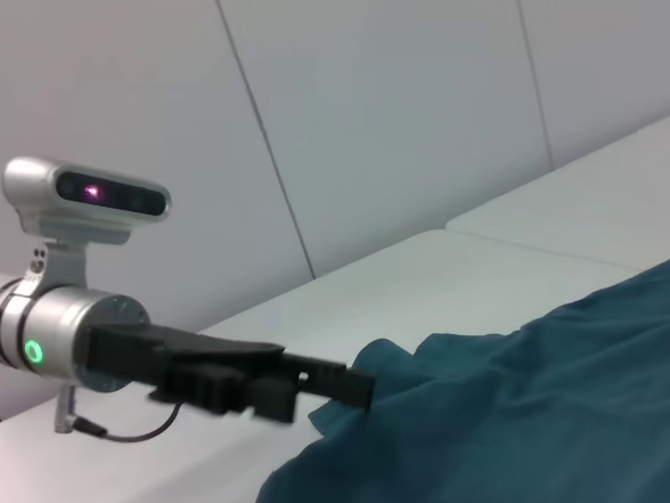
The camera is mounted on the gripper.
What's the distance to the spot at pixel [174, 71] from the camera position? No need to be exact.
0.80 m
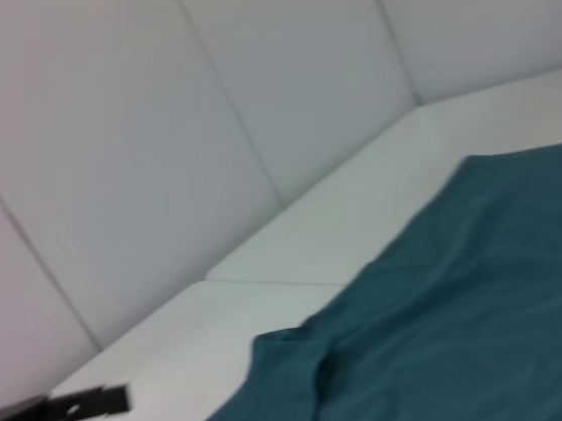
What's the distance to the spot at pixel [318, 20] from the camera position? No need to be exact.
1.10 m
